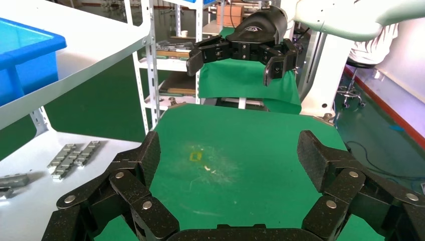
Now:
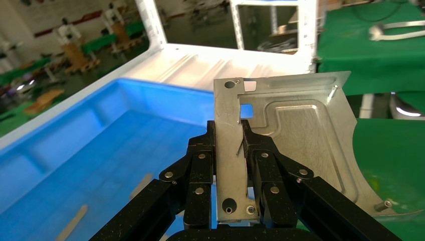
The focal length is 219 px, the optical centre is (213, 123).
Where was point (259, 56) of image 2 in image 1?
[98, 19]
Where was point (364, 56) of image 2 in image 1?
[237, 63]
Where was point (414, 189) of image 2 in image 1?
[227, 158]
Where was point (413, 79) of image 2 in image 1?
[270, 88]
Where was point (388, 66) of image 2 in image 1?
[254, 74]
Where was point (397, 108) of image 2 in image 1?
hidden
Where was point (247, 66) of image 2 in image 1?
[80, 25]
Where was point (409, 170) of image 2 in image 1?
[229, 145]
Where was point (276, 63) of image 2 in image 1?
[114, 28]
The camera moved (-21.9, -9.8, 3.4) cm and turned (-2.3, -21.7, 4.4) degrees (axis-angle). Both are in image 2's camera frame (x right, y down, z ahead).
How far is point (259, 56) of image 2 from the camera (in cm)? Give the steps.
In image 1: (98, 19)
Lens distortion: small
Corrected for the turn = (98, 19) rotated by (2.3, 21.7, -4.4) degrees = (182, 26)
Disparity in x = 182 - 259 = -77 px
Pixels from centre = 182 - 213 = -31 px
Depth = (focal length · move right - pixels from centre · move ahead) / disparity = (219 · (-21.9) - (-31) · 3.4) / (-77) = (-4796.1 - (-105.4)) / (-77) = -4690.7 / (-77) = 60.9 cm
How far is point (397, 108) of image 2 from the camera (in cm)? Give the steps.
In image 1: hidden, so can't triangulate
Depth ≈ 133.0 cm
